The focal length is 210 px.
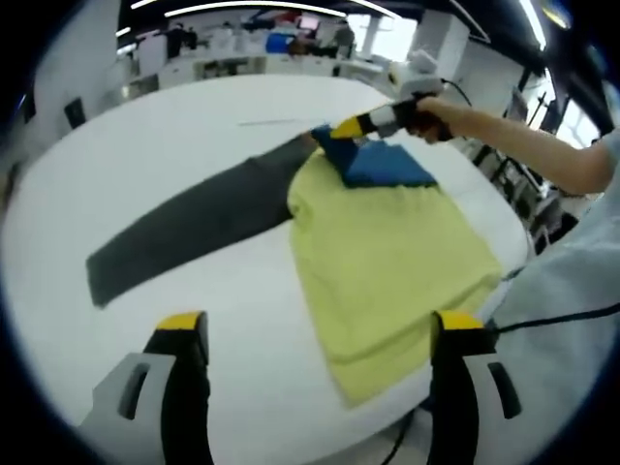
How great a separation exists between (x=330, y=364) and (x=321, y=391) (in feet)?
0.099

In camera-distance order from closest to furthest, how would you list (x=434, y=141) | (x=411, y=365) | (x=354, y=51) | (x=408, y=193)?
(x=411, y=365), (x=434, y=141), (x=408, y=193), (x=354, y=51)

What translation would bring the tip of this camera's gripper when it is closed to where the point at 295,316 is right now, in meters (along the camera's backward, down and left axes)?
(-0.067, 0.039, 0.019)

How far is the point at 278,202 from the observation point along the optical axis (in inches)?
10.84

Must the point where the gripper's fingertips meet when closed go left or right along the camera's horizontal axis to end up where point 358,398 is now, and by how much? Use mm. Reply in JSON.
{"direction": "right", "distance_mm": 42}

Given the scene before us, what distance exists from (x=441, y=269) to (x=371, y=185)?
0.583 ft

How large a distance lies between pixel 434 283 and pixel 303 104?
0.577m

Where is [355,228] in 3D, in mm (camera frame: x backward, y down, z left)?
(-270, 1, -49)

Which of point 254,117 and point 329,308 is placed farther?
point 254,117

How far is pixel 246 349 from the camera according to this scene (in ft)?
0.526

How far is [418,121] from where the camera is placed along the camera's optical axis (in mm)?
241

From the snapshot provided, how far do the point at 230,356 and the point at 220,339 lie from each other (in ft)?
0.061

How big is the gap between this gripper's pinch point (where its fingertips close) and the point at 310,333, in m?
0.080

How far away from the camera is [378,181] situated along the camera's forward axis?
34.2cm

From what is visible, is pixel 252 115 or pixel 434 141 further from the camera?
pixel 252 115

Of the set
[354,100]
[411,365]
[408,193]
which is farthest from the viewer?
[354,100]

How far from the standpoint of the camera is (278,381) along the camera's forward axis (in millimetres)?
147

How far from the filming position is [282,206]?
27.3cm

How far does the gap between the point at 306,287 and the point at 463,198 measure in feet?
1.403

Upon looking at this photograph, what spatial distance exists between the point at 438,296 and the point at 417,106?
0.832 feet

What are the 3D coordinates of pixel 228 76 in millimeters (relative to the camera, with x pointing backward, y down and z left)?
(-3172, -3184, 1890)

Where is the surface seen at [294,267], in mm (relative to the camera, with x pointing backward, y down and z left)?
(-224, 45, 25)

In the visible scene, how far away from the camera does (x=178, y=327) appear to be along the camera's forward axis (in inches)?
2.90

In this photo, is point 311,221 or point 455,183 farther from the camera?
point 455,183

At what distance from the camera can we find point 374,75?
91.44 inches

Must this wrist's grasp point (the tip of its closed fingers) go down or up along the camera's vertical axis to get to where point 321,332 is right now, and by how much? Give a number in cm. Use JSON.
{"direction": "down", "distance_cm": 5.3}

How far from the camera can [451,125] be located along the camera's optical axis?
0.744 feet
